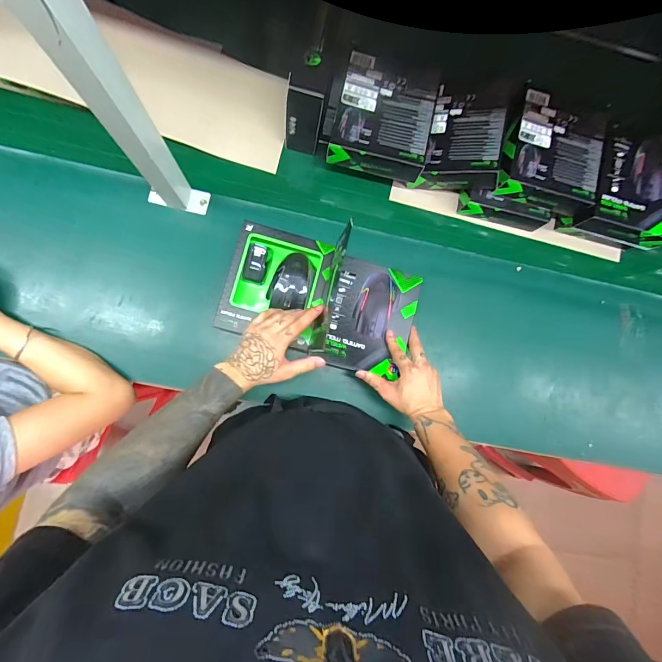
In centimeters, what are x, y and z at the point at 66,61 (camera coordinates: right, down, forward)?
(-23.6, -24.1, 32.9)

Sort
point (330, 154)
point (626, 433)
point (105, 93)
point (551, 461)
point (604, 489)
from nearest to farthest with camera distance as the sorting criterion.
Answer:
point (105, 93)
point (330, 154)
point (626, 433)
point (604, 489)
point (551, 461)

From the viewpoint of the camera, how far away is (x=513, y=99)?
61.5 cm

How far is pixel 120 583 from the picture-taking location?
0.20m

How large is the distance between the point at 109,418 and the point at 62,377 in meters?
0.09

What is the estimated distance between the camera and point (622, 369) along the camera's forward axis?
2.310 feet

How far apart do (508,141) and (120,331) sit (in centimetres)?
72.7

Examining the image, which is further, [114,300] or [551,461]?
[551,461]

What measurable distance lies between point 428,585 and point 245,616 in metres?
0.12

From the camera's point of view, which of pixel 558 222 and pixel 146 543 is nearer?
pixel 146 543

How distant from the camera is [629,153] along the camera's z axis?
61.9 cm

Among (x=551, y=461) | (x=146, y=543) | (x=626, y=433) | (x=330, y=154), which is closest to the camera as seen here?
(x=146, y=543)

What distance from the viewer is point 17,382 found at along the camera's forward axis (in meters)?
0.69

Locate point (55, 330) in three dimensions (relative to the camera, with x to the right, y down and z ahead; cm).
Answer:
(-45.5, -0.1, 61.0)

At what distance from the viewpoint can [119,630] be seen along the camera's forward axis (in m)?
0.18

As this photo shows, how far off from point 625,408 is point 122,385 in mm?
888

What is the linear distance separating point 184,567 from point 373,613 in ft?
0.38

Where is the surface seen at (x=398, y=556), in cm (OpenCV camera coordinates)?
(4.7, 15.7, 25.8)

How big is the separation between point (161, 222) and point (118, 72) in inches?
11.46

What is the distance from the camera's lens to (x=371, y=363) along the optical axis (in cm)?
59.7

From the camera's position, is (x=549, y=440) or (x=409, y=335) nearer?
(x=409, y=335)

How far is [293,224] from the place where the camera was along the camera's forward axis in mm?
667

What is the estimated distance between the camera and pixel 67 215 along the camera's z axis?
61.3cm
